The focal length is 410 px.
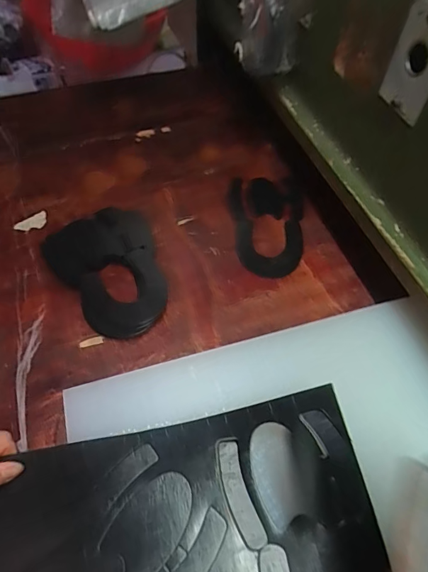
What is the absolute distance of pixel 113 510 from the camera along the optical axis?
34.5 centimetres

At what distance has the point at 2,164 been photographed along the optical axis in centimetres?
63.9

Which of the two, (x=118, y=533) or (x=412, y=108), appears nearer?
(x=118, y=533)

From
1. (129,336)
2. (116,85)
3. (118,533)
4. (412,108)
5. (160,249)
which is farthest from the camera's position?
(116,85)

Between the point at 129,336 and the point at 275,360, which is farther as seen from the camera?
the point at 129,336

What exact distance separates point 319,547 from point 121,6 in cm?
64.8

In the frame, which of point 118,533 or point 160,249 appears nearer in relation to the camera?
point 118,533

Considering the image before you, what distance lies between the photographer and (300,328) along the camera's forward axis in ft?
1.45

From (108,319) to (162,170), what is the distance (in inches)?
10.73

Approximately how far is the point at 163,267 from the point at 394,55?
338 mm

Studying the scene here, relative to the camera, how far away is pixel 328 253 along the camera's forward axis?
1.779 feet

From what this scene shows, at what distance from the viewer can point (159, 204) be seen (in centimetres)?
58.6

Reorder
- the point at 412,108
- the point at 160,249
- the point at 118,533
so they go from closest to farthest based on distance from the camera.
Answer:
the point at 118,533 → the point at 412,108 → the point at 160,249

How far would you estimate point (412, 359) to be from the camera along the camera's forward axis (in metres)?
0.39

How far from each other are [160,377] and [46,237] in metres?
0.28

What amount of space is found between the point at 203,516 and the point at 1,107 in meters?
0.76

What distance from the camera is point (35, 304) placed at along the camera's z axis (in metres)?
0.49

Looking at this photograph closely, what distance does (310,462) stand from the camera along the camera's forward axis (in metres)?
0.35

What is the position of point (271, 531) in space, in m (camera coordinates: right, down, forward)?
(0.046, 0.199, 0.331)

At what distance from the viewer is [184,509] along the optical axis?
0.34 metres

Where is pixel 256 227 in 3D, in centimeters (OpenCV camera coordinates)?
(5.9, -8.1, 56.9)

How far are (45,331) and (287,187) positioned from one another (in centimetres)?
38.3

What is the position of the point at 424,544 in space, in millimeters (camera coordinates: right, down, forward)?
(110, 135, 214)
